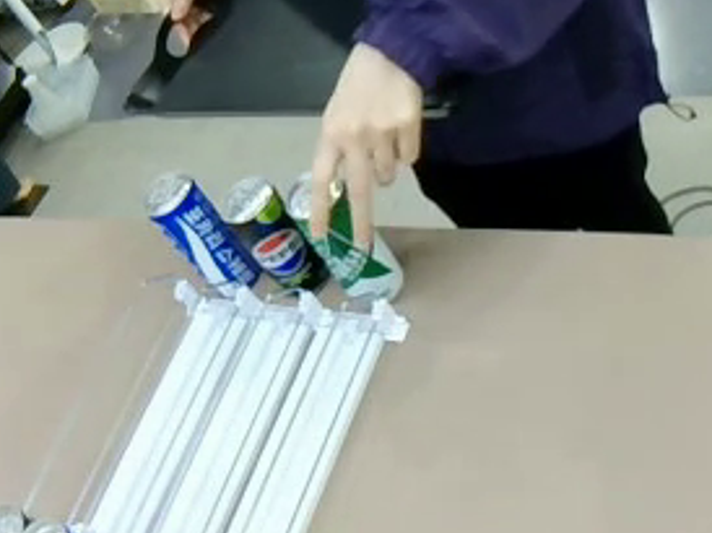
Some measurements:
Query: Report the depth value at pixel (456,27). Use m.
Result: Pixel (456,27) lies at roughly 0.657 m from the camera.
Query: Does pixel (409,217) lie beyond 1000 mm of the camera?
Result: yes
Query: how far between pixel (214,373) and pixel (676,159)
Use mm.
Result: As the crow flies, pixel (214,373) to pixel (676,159) is 1405 mm.
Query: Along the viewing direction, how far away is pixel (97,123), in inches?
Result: From the lens, pixel (97,123) is about 120.1 in away.
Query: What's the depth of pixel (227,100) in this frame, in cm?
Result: The camera sees pixel (227,100) at a depth of 92.3 cm.
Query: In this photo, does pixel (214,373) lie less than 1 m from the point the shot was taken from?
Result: yes
